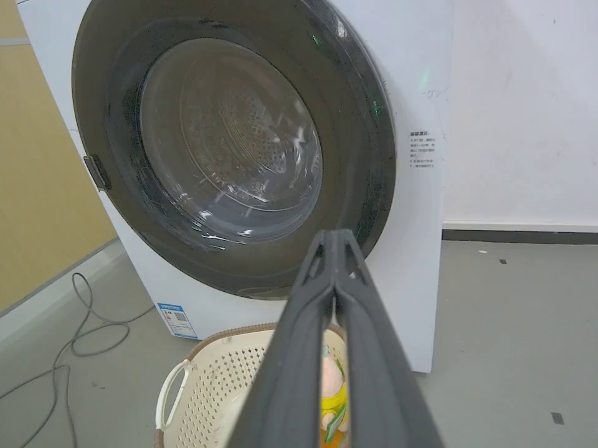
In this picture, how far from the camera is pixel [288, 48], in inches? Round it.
~13 inches
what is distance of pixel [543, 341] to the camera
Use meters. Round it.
~0.60 meters
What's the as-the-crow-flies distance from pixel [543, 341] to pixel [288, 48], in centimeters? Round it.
~75 centimeters
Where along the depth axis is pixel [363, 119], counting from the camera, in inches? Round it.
~13 inches
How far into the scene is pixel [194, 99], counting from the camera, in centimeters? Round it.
~48 centimeters
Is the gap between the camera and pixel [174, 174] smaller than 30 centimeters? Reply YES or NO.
NO
